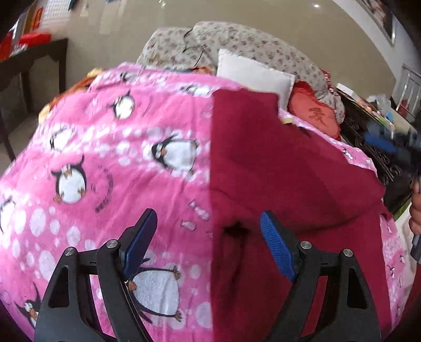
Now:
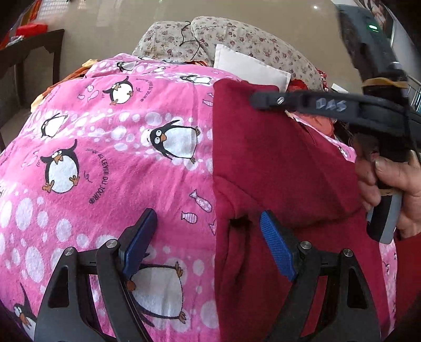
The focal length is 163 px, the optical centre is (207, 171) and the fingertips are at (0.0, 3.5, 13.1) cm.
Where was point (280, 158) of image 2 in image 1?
[278, 166]
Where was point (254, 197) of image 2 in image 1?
[249, 207]
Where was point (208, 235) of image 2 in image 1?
[206, 241]
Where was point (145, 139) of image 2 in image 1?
[147, 154]
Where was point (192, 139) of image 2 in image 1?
[191, 152]
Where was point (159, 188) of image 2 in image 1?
[160, 199]
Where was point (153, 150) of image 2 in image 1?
[154, 164]
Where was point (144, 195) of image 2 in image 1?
[146, 205]
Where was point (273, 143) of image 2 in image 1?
[269, 153]
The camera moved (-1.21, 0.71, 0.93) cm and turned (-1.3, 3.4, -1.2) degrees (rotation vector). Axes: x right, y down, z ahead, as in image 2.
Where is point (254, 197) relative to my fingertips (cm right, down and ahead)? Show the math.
In image 1: (249, 207)
Lens distortion: small
Without the rotation = (249, 207) rotated by (1.3, -3.4, 1.2) degrees = (238, 203)
Parallax in x = 238 − 254 = -16 px
Pixels from centre = 238 − 207 = 31 px
Depth = (focal length × move right − pixels from centre × move ahead) ÷ parallax = (163 × (-1.21) − 31 × 0.93) ÷ (-16) = (-197.23 − 28.83) ÷ (-16) = -226.06 ÷ (-16) = 14.1 cm
Right of the camera = (x − centre x) × depth ÷ focal length = (254 − 207) × 14.1 ÷ 163 = 4.1 cm
Down from the camera = (y − centre y) × depth ÷ focal length = (197 − 171) × 14.1 ÷ 163 = 2.2 cm
From the fingertips = (right, down, depth) − fingertips = (4.1, 2.2, 14.1) − (0.0, 3.5, 13.1) = (4.1, -1.3, 1.0) cm
Is that point where the fingertips would close? maybe
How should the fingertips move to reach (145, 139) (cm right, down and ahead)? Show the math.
In image 1: (147, 154)
Lens distortion: small
Without the rotation = (147, 154) rotated by (1.3, -3.4, 1.2) degrees = (136, 148)
Parallax in x = 136 − 145 = -9 px, too small to triangulate
Depth by eye ≈ 15.3 cm
Right of the camera ≈ -6.2 cm
Down from the camera ≈ -3.2 cm
From the fingertips = (right, down, depth) − fingertips = (-6.2, -3.2, 15.3) − (0.0, 3.5, 13.1) = (-6.2, -6.7, 2.2) cm
Is that point where the fingertips would close? no
